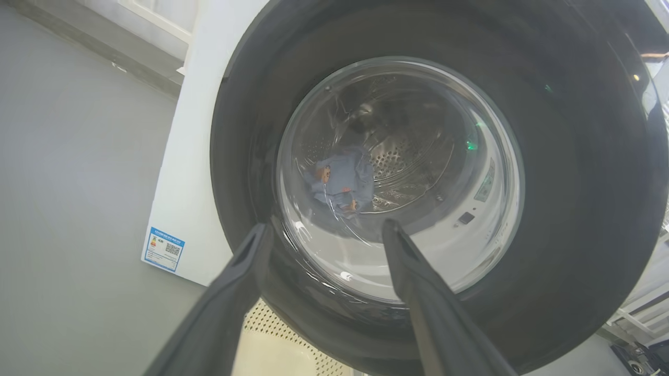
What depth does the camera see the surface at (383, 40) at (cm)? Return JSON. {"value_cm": 29.0}
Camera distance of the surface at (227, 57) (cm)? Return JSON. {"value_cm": 31.6}
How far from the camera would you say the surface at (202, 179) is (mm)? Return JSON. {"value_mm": 411}
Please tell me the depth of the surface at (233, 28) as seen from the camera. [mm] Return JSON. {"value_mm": 299}
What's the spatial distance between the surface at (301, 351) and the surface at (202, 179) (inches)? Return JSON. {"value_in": 17.8}
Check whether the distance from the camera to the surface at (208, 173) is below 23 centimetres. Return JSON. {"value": false}
